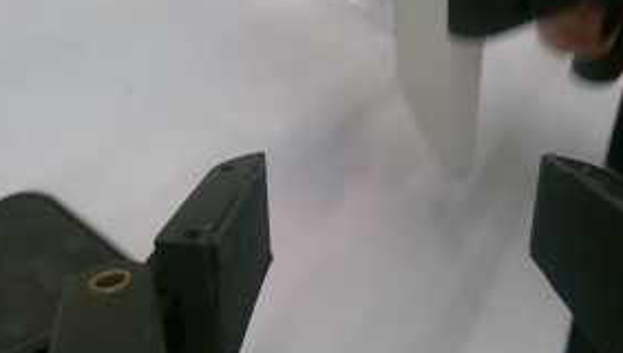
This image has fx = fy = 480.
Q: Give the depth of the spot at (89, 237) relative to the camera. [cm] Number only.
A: 17.3
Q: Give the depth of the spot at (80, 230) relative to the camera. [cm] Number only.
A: 17.3
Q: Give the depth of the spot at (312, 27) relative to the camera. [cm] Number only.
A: 30.3
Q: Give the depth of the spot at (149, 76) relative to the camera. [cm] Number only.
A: 23.5
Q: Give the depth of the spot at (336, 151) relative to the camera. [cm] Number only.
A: 25.5
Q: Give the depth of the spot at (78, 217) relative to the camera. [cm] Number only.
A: 17.7
